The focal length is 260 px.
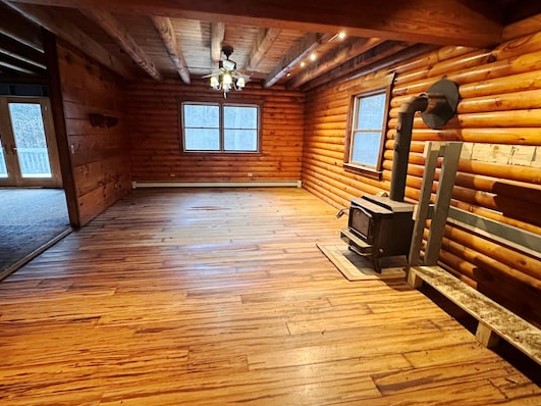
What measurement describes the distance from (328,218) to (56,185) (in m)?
6.71

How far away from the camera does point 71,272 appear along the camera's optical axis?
241cm

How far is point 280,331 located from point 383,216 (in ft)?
4.73

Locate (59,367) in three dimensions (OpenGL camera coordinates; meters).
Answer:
(-1.22, -0.95, -1.44)

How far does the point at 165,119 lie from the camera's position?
238 inches

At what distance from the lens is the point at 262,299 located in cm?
215

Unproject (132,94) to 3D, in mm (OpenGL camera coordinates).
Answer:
(-3219, 2528, -5765)

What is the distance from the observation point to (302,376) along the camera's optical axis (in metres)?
1.49

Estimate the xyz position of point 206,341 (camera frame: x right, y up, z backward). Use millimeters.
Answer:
(-431, -911, -1694)

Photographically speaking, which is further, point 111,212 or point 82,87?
point 111,212

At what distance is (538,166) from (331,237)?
2096 millimetres

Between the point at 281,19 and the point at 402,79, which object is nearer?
the point at 281,19

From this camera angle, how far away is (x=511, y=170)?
79.8 inches

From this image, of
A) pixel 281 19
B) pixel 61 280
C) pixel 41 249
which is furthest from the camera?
pixel 41 249

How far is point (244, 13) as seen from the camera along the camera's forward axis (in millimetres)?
1711

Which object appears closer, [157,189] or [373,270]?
[373,270]

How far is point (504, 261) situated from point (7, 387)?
132 inches

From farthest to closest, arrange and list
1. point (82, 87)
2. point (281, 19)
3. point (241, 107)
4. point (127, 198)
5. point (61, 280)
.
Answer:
point (241, 107) > point (127, 198) > point (82, 87) > point (61, 280) > point (281, 19)

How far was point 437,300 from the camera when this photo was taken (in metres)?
2.26

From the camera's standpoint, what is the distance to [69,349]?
61.4 inches

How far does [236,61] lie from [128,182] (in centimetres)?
374

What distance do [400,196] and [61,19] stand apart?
427cm

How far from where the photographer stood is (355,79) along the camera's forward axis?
4.32 m
